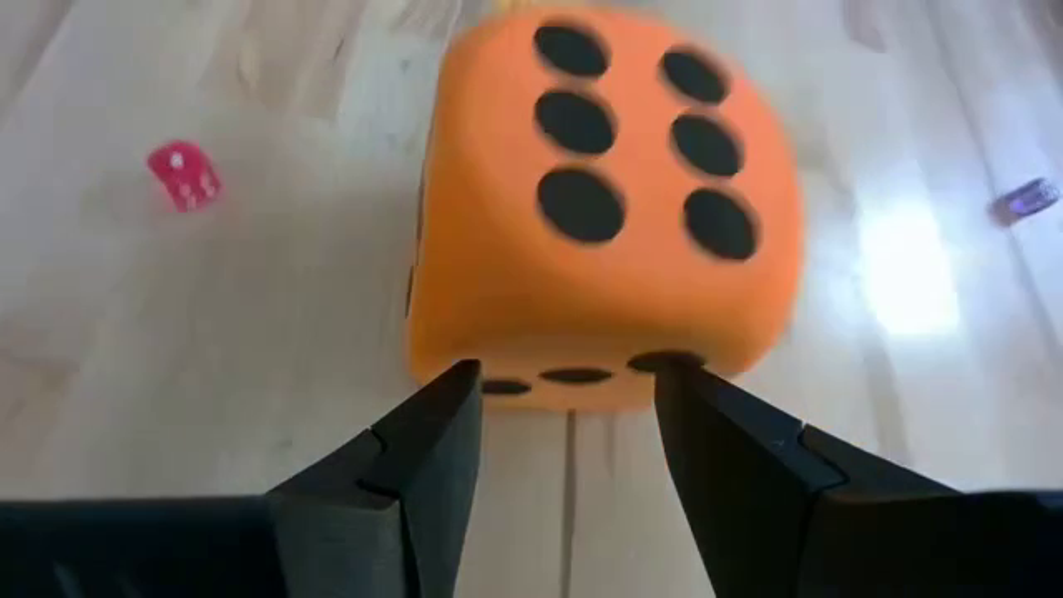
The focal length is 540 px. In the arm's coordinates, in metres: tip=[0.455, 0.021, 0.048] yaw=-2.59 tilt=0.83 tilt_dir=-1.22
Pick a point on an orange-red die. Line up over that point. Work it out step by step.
Orange-red die: at (610, 248)
Spot straight below the gripper: (521, 442)
Offset right in the image ≈ -0.002 m
Offset up in the image ≈ 0.018 m
Image right, in the arm's axes = (cos(yaw), sin(yaw)) = (cos(-2.59), sin(-2.59)) = (-0.852, -0.524)
Image up, in the arm's axes = (-sin(yaw), cos(yaw)) = (0.524, -0.852)
Move = offset right · image right + offset up · image up = -0.002 · (-0.852, -0.524) + 0.018 · (0.524, -0.852) = (0.011, -0.014) m
New position = tip + move = (0.455, 0.021) + (0.011, -0.014) = (0.466, 0.007) m
Distance to move = √(0.011² + (-0.014)²) = 0.018 m
Already lined up (within 0.02 m)? 0.018 < 0.02, so yes
